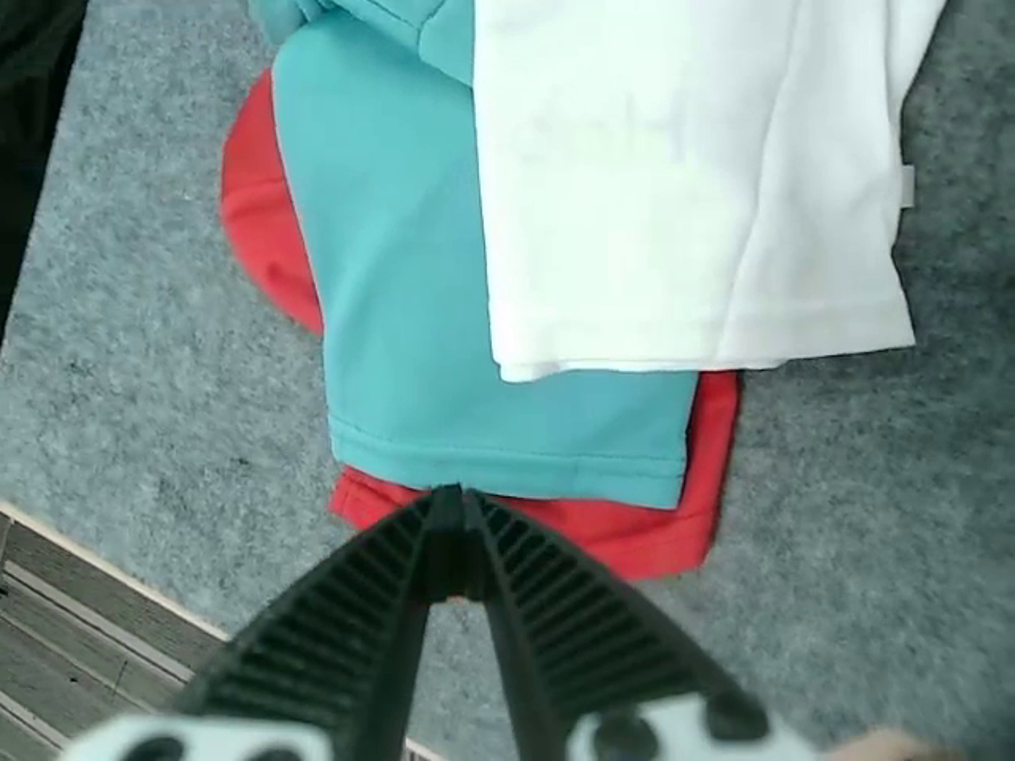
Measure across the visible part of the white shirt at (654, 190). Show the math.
True size ≈ 13.4 cm
Opposite edges: (481, 190), (901, 190)
Size in pixels = 901 − 481 = 420 px
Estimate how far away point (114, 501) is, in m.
0.345
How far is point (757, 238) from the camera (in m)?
0.214
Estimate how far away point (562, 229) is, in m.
0.209
